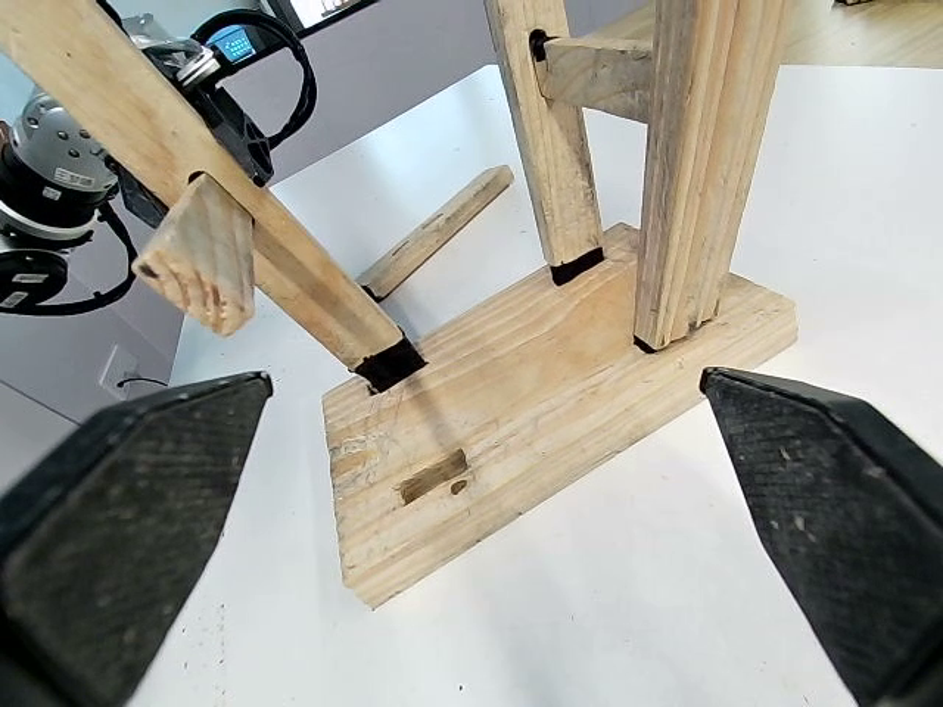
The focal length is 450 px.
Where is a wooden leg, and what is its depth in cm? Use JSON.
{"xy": [548, 125], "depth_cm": 23.1}
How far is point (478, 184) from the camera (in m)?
0.465
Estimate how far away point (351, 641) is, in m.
0.196
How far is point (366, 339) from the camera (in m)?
0.259
